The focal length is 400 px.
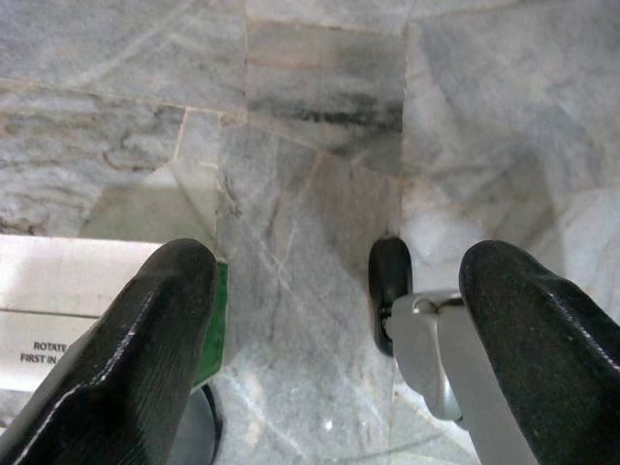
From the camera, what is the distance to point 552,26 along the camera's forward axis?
659mm

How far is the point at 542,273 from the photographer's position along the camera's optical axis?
7.9cm

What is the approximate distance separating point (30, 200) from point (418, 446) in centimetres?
80.9

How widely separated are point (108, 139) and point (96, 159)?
0.134 ft

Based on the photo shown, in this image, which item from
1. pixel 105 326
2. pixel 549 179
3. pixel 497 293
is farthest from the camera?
pixel 549 179

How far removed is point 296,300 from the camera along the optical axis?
0.668m

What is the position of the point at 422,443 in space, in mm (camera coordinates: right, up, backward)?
(182, -352, -651)

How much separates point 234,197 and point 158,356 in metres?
0.630

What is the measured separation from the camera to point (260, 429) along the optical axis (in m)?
0.671

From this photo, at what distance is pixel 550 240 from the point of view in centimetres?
66.1

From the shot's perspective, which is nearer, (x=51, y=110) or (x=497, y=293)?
(x=497, y=293)

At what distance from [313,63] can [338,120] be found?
4.27 inches

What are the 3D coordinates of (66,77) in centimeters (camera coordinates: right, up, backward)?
(-44.6, 27.7, -70.9)

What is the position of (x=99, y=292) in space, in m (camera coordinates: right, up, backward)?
(-0.282, -0.080, -0.518)

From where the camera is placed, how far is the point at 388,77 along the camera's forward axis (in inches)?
26.33

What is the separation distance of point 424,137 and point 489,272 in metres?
0.618

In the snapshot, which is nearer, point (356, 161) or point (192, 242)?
point (192, 242)

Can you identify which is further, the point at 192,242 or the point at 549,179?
the point at 549,179

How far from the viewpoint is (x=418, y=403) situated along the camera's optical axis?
648 millimetres

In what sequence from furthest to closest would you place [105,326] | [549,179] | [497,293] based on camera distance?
1. [549,179]
2. [497,293]
3. [105,326]

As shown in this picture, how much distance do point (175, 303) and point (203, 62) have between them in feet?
2.321

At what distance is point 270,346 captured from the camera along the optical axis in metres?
0.670

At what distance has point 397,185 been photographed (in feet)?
2.183
